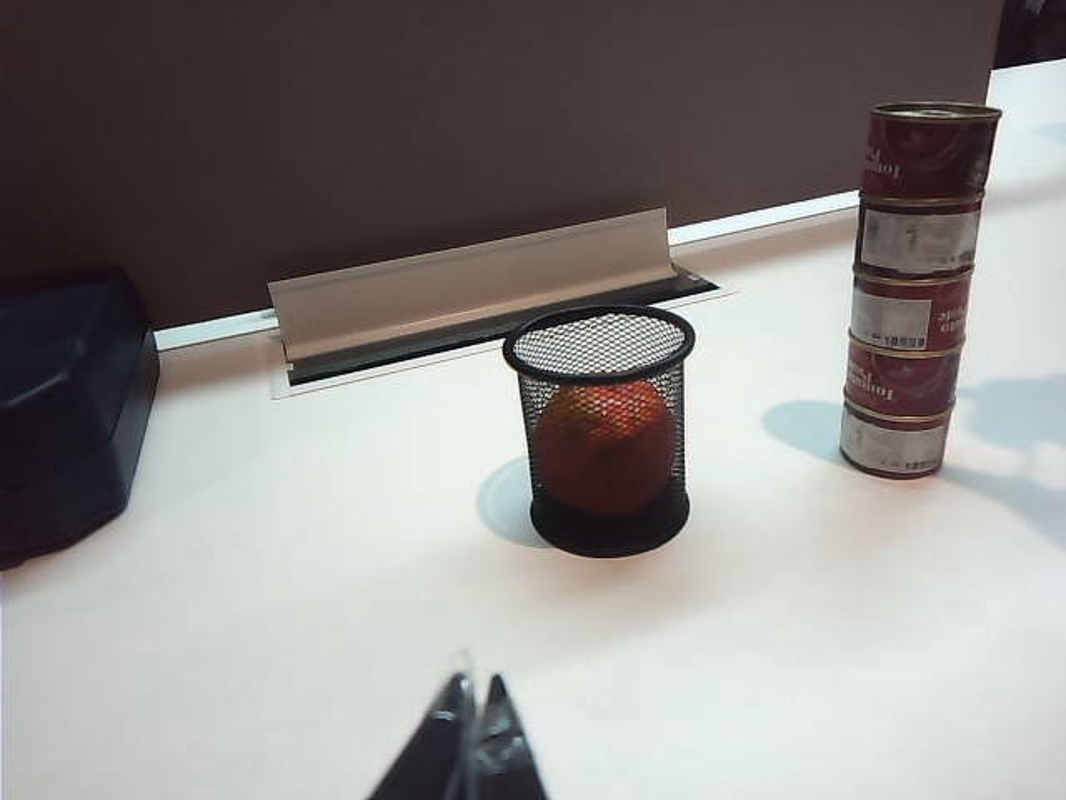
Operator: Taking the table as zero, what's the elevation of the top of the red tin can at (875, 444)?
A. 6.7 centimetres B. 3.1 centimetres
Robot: B
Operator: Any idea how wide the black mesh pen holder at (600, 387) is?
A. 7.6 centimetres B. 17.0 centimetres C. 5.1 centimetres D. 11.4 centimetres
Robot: A
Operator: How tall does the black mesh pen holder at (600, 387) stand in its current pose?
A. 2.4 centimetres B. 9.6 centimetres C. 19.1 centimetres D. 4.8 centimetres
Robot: B
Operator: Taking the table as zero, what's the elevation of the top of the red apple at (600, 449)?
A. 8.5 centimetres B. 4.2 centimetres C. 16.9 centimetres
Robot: A
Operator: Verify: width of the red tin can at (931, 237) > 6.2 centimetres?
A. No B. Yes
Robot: A
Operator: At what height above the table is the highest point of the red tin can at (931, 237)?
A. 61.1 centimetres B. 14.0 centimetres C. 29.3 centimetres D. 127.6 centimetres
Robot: B
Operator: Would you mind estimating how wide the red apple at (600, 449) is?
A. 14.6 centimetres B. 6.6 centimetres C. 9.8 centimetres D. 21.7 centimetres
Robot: B
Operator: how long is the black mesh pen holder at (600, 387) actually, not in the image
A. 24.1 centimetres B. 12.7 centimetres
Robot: B
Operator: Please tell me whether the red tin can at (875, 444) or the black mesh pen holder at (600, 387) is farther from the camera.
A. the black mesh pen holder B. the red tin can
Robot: B
